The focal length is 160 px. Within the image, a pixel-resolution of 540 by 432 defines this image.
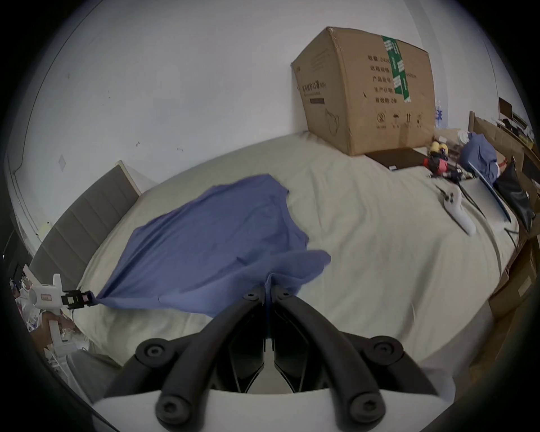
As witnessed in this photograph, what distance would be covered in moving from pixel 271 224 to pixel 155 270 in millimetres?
333

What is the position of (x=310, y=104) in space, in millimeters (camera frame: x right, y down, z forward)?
(231, -648, 758)

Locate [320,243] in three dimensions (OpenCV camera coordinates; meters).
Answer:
(0.094, 0.052, 0.289)

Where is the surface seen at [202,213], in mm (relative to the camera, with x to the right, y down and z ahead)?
(-213, -9, 474)

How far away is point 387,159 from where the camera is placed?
1.494ft

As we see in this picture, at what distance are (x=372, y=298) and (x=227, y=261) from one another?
0.269 metres

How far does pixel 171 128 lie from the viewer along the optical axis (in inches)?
35.32

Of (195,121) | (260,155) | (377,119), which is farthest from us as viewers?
(195,121)

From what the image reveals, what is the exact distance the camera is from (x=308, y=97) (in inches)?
29.13

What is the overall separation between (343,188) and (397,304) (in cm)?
30.9

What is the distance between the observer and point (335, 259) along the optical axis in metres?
0.254

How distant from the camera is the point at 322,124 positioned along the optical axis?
711mm

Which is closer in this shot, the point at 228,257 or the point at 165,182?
the point at 228,257

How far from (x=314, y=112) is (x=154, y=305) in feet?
3.421

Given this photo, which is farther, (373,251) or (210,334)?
(373,251)

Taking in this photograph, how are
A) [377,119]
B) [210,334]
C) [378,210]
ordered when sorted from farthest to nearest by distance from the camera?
[377,119] > [378,210] > [210,334]

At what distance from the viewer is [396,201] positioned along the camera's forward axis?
11.97 inches

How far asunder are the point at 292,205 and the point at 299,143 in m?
0.539

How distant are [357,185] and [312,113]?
649mm

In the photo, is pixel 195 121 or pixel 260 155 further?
pixel 195 121

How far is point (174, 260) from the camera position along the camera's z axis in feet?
1.148

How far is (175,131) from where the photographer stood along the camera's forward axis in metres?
0.918

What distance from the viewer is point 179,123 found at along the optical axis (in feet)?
2.927
